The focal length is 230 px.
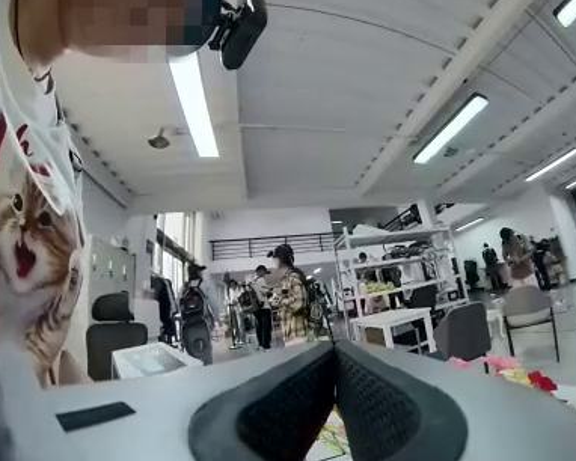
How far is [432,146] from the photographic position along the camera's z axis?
7.454 feet

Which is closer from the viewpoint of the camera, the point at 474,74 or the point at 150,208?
the point at 474,74

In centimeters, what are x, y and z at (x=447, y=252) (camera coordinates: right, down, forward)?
(261.7, 37.9, 317.7)

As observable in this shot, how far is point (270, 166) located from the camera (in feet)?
10.614

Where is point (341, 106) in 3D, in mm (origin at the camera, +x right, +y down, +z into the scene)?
(532, -1346, 2213)

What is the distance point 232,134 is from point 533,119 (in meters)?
4.137

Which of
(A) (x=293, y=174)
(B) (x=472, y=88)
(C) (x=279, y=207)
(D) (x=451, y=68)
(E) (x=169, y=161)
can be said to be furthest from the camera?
(C) (x=279, y=207)

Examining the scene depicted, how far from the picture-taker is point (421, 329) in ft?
7.259

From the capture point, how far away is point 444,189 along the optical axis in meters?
3.856

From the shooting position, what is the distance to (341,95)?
2073mm

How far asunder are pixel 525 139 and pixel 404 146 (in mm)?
2181

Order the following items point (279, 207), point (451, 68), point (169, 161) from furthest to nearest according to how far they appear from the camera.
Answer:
1. point (279, 207)
2. point (169, 161)
3. point (451, 68)

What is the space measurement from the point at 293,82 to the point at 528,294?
2948 millimetres

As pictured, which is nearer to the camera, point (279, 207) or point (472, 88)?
point (472, 88)

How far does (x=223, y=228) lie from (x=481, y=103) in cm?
529.0

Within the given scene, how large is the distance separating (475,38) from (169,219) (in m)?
6.715

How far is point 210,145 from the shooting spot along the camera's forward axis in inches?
84.34

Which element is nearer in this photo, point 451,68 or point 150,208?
point 451,68

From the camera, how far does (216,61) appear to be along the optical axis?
163.8cm

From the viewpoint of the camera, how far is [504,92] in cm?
170.9

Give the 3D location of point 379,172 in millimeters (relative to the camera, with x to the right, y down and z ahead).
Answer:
(1379, -906, 3234)

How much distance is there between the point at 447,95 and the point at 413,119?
0.504m

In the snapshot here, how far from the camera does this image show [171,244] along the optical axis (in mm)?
5727
